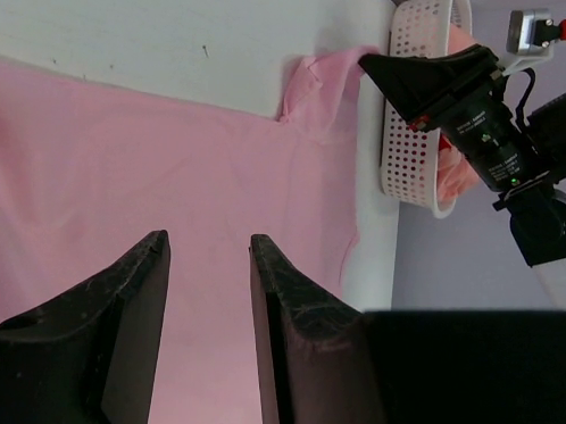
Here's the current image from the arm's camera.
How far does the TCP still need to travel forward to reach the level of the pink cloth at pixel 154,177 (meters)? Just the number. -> 0.112
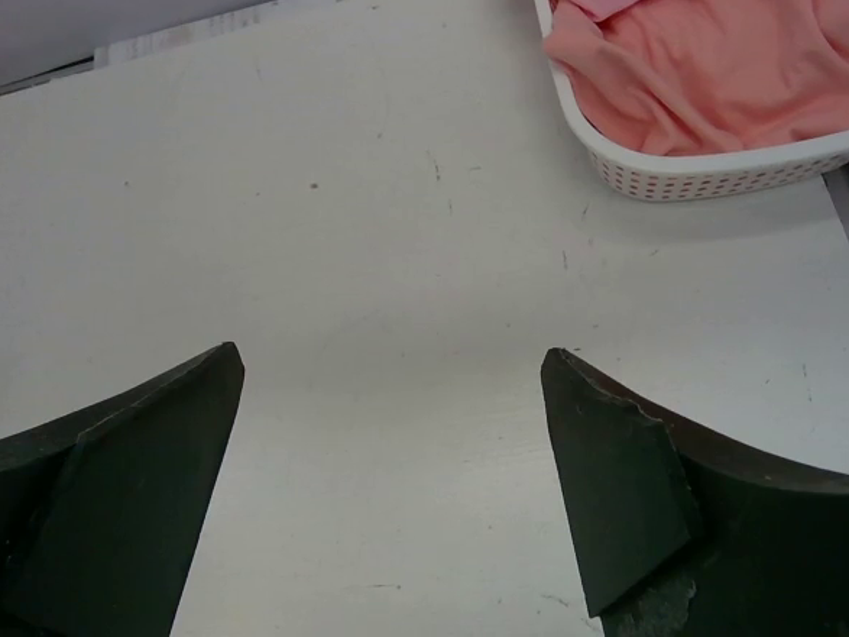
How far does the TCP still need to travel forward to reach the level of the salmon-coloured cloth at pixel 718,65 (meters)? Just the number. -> 0.267
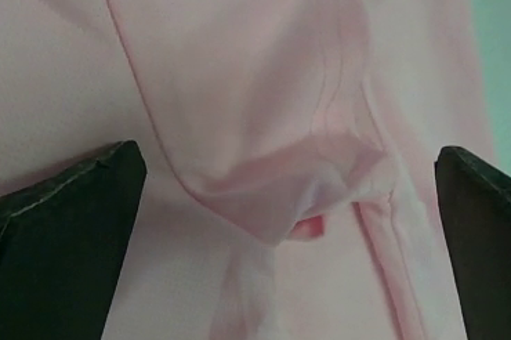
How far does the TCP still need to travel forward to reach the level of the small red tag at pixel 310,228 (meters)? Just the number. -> 0.011
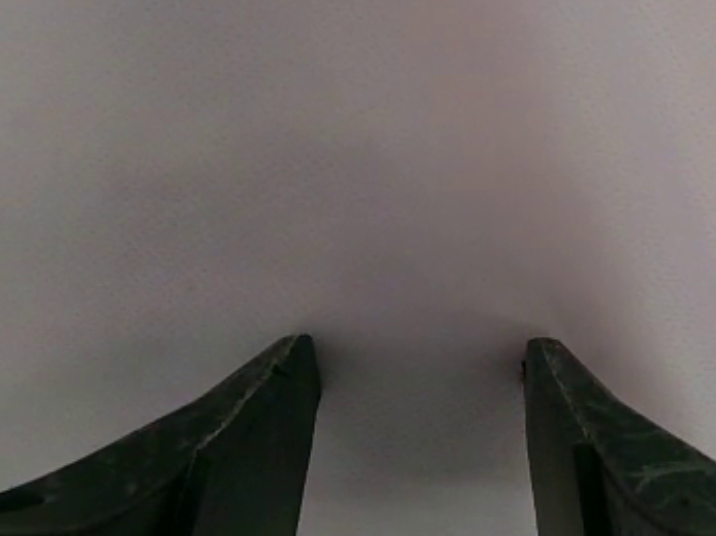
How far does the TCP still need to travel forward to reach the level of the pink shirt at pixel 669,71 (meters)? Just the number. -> 0.034
